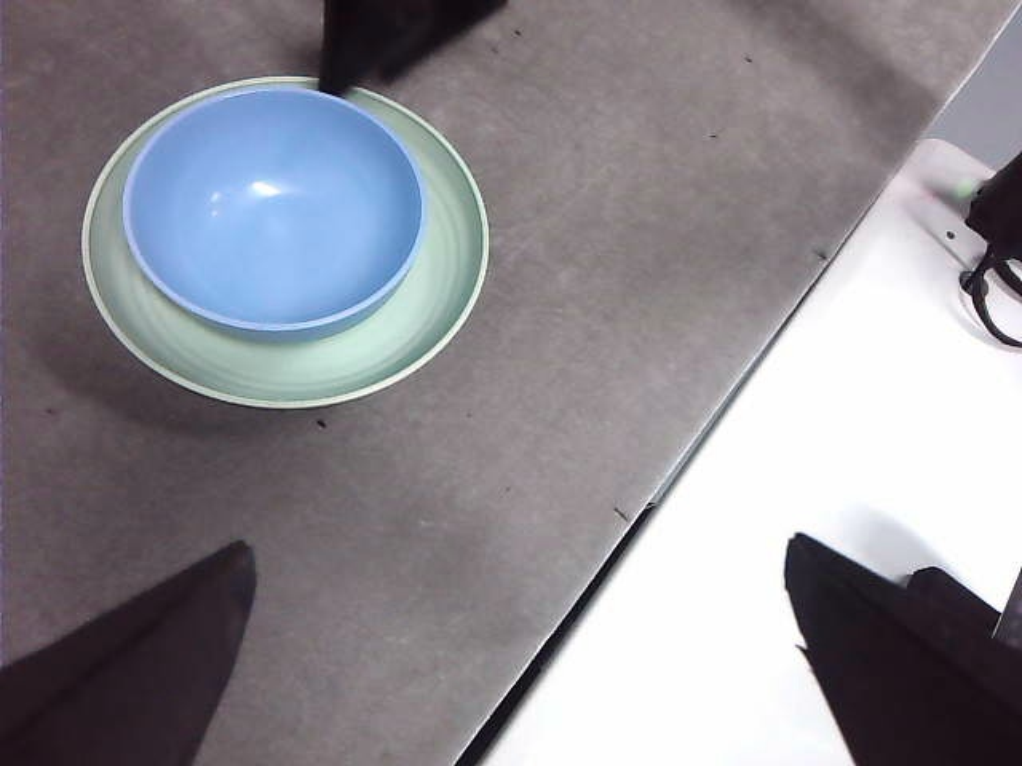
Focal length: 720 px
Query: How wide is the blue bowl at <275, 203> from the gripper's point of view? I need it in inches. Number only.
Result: 5.4
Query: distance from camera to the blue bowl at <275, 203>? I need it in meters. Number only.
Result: 0.403
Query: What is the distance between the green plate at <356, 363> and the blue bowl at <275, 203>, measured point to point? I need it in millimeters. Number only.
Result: 108
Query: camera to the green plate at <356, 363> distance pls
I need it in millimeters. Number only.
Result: 371
